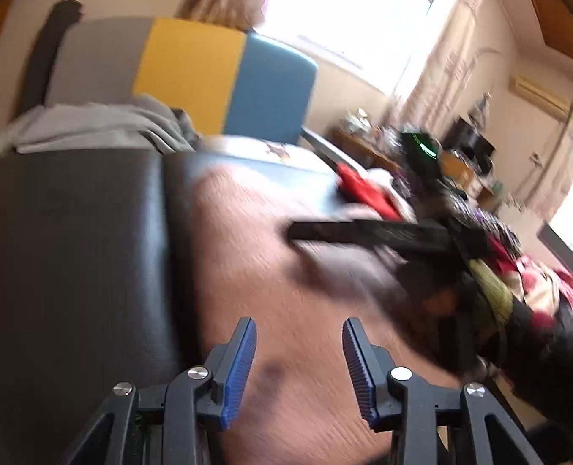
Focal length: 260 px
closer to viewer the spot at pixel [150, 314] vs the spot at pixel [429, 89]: the spot at pixel [150, 314]
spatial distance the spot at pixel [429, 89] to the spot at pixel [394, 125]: 0.37 m
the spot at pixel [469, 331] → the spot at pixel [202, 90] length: 1.02 m
